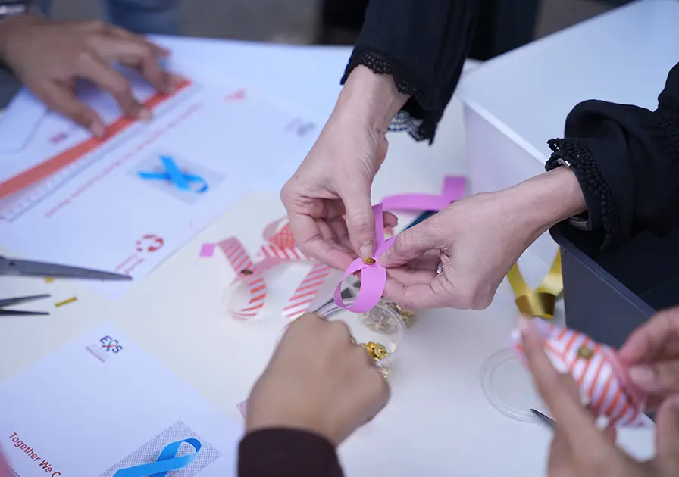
- depth reading for the clear plastic container seen at (371,329) (millimeters): 762
- the spot at pixel (24,53) camera distance (millimeters): 977
- the spot at pixel (364,371) depth (millimeters): 610
- camera-to-spot at pixel (621,59) distance (millimeters): 831
